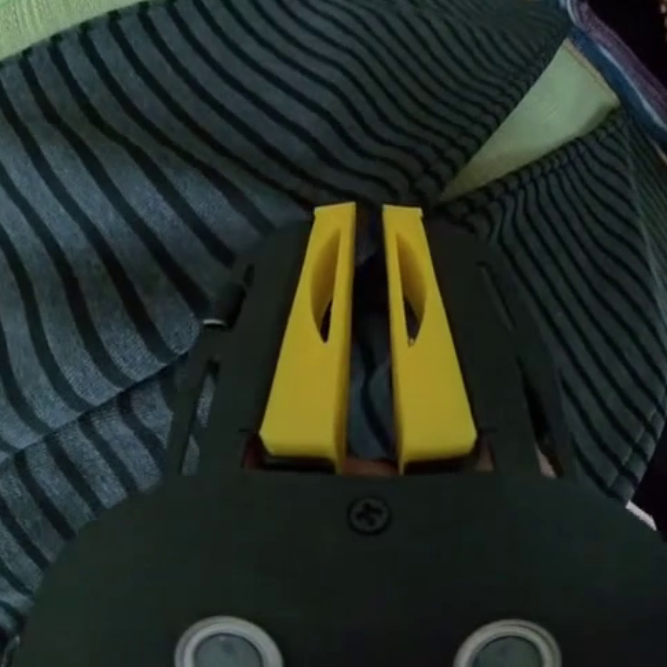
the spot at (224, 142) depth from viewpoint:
24.8 cm
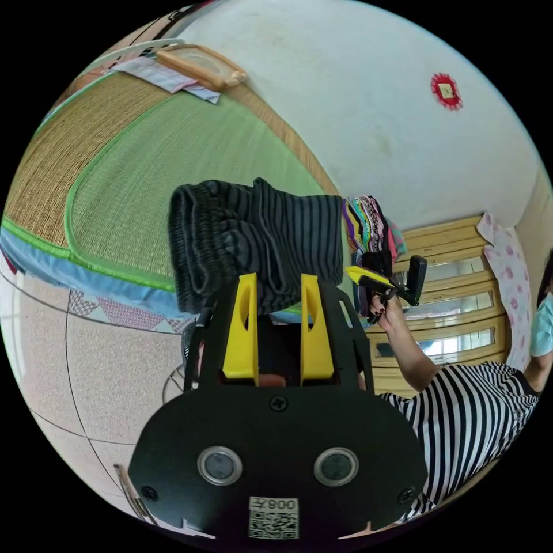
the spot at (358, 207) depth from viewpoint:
110.5 cm
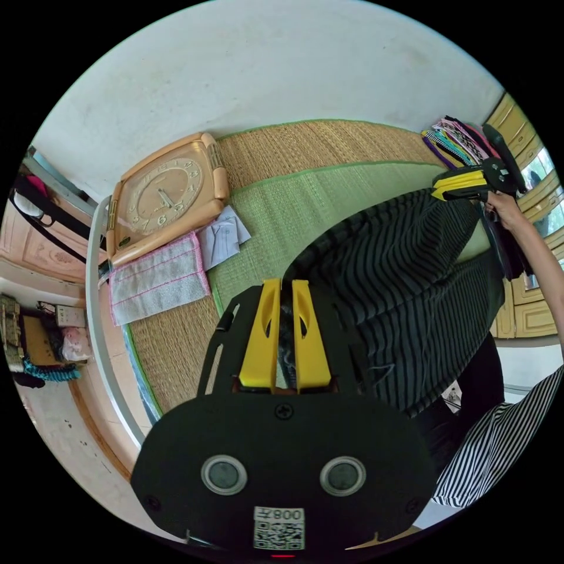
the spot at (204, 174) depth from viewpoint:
34.1 cm
